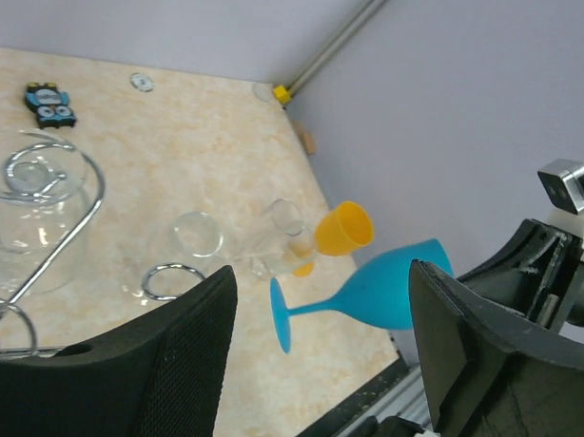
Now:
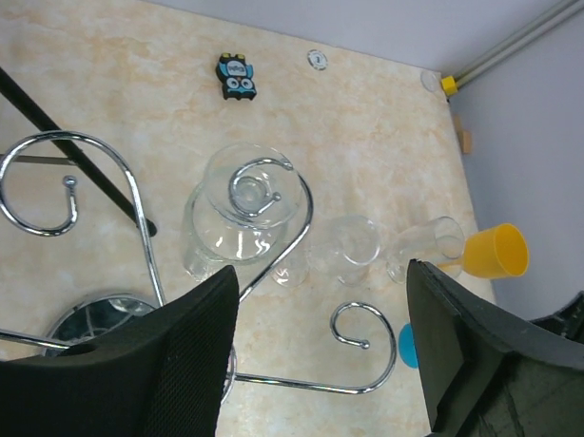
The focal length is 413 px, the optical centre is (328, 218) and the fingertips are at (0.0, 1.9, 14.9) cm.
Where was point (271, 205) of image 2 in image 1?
[56, 183]
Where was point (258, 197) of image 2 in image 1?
[41, 178]
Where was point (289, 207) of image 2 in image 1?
[74, 182]
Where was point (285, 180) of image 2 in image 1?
[67, 159]
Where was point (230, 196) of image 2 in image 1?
[6, 180]
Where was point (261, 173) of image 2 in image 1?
[36, 156]
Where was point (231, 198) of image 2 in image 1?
[7, 181]
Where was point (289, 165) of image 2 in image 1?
[70, 147]
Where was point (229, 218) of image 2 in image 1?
[9, 202]
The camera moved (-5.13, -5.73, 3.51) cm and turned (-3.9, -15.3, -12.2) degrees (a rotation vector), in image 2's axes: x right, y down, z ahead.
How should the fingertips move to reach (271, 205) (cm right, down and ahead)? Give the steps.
Match in image 1: (56, 183)
Lens distortion: small
Without the rotation = (56, 183) rotated by (3.9, 15.3, 12.2) degrees = (205, 121)
Disparity in y = 121 - 205 = -84 px
Pixels from centre = 121 - 218 = -97 px
Depth = (focal length · move down - pixels from centre · move ahead) / disparity = (413 · (-5.73) - (-97) · 3.51) / (-84) = (-2366.49 - (-340.47)) / (-84) = -2026.02 / (-84) = 24.1 cm
Right of the camera = (x - centre x) · depth / focal length = (271 - 328) · 24.1 / 413 = -3.3 cm
Down from the camera = (y - centre y) · depth / focal length = (205 - 218) · 24.1 / 413 = -0.8 cm
From the fingertips = (right, down, depth) - fingertips = (-3.3, -0.8, 24.1) - (0.0, 1.9, 14.9) = (-3.3, -2.7, 9.2) cm
Is that point where the fingertips would close? no
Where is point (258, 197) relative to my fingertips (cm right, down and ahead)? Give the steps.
Match in image 1: (41, 178)
Lens distortion: small
Without the rotation = (41, 178) rotated by (3.9, 15.3, 12.2) degrees = (194, 114)
Disparity in y = 114 - 197 = -83 px
Pixels from centre = 114 - 218 = -104 px
Depth = (focal length · move down - pixels from centre · move ahead) / disparity = (413 · (-5.73) - (-104) · 3.51) / (-83) = (-2366.49 - (-365.04)) / (-83) = -2001.45 / (-83) = 24.1 cm
Right of the camera = (x - centre x) · depth / focal length = (258 - 328) · 24.1 / 413 = -4.1 cm
Down from the camera = (y - centre y) · depth / focal length = (197 - 218) · 24.1 / 413 = -1.2 cm
From the fingertips = (right, down, depth) - fingertips = (-4.1, -1.2, 24.1) - (0.0, 1.9, 14.9) = (-4.1, -3.1, 9.2) cm
Is that point where the fingertips would close? no
